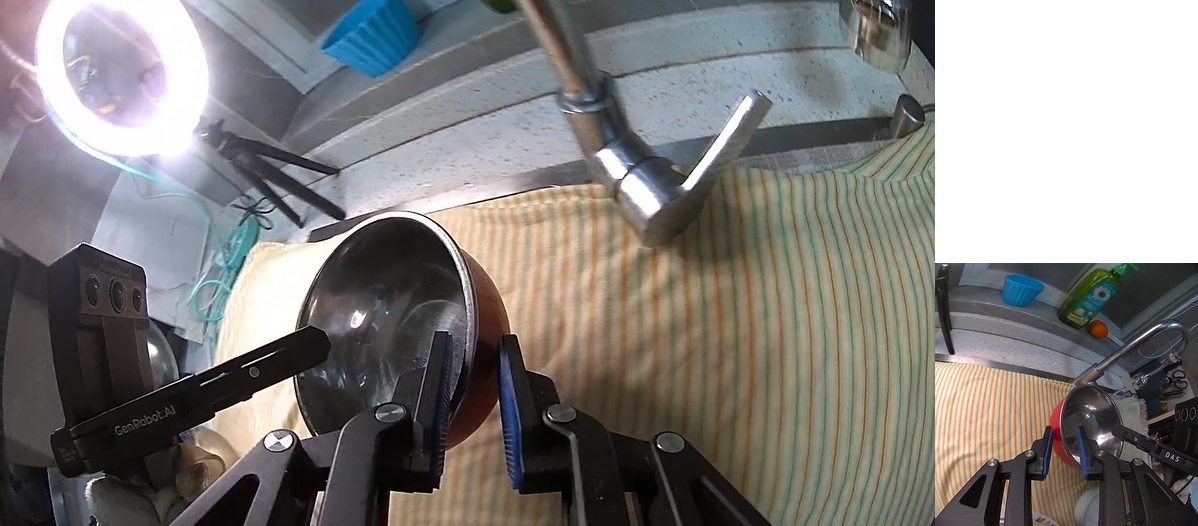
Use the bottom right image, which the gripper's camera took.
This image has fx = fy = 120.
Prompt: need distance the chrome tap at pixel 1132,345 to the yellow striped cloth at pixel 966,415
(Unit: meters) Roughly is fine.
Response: My estimate is 0.31 metres.

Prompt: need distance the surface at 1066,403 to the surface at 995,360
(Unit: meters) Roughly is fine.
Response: My estimate is 0.21 metres.

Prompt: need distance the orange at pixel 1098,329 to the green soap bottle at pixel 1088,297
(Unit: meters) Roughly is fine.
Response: My estimate is 0.13 metres.

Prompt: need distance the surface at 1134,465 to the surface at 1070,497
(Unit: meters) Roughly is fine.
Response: My estimate is 0.19 metres.

